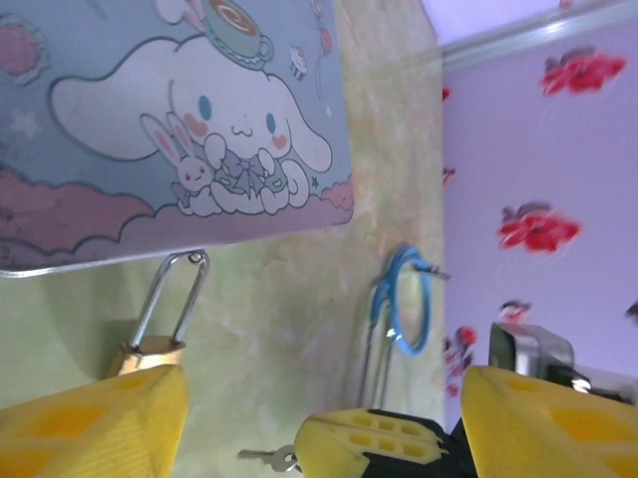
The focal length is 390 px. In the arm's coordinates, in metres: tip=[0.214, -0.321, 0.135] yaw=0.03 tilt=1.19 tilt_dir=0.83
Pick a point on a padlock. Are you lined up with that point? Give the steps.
Padlock: pixel (143, 353)
Where the gripper would land, going straight down: (65, 342)
Error right in the picture ≈ 0.020 m
Error up in the picture ≈ -0.004 m
Picture right, in the arm's axes = (cos(yaw), sin(yaw)) = (cos(0.03), sin(0.03)) = (1.000, 0.030)
Picture up, in the arm's axes = (-sin(yaw), cos(yaw)) = (-0.030, 1.000)
Move = error right × picture right + error up × picture up = 0.020 × (1.000, 0.030) + (-0.004) × (-0.030, 1.000) = (0.020, -0.003) m
New position = tip + move = (0.214, -0.321) + (0.020, -0.003) = (0.234, -0.324) m
Distance to move = √(0.020² + (-0.003)²) = 0.02022 m
Lined up (within 0.02 m)? 0.02022 ≥ 0.02, so no
